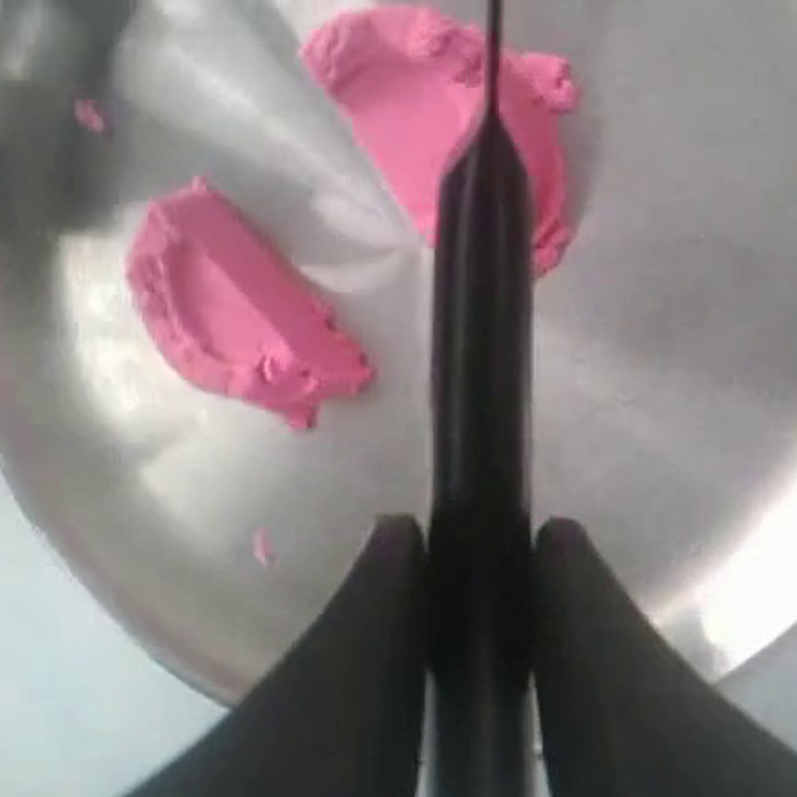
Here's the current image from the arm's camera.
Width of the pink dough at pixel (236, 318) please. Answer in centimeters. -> 4
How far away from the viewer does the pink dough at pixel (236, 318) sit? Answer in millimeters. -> 235
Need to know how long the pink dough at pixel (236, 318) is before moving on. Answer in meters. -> 0.07
